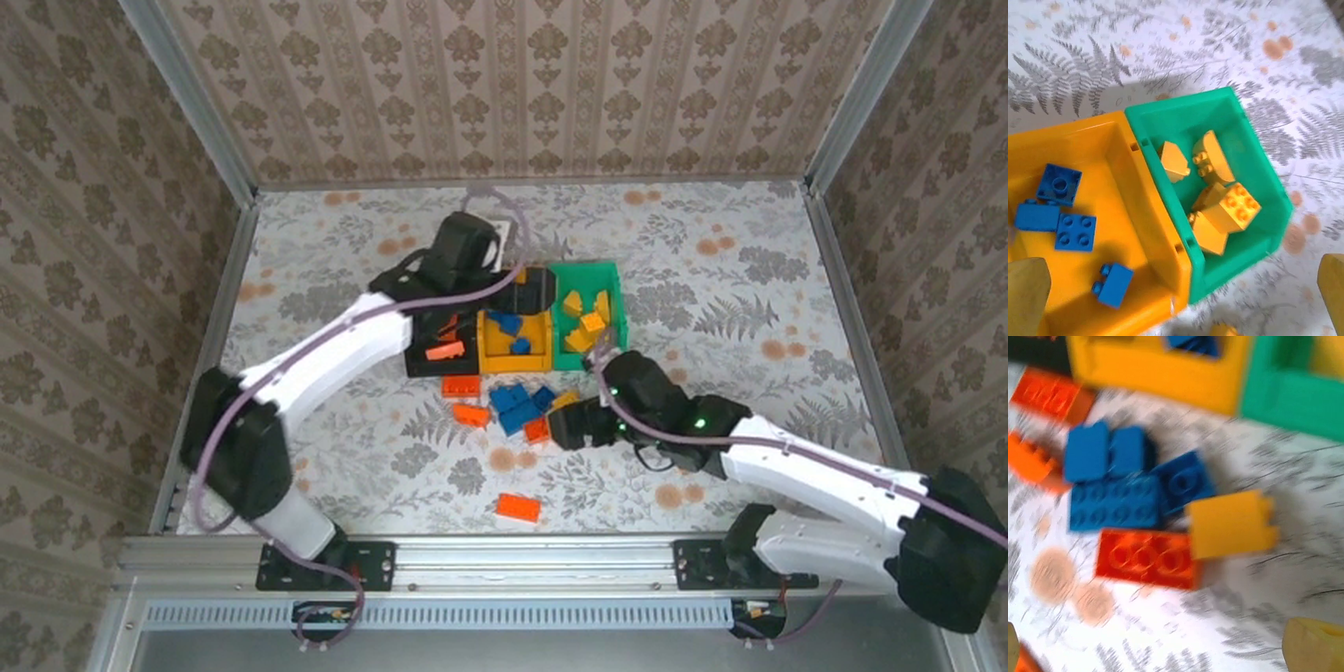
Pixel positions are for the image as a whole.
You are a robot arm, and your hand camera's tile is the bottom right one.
1. lateral/vertical alignment correction for the yellow brick at [1232, 524]
Answer in mm. Format: JSON Positive means right and up.
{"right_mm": 44, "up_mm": 1}
2. how much further forward from fingertips to the red brick at [1146, 559]
Answer in mm. Format: JSON
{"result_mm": 88}
3. What distance separates the yellow brick at [1232, 524] from the camera (mm)? Format: JSON
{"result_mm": 160}
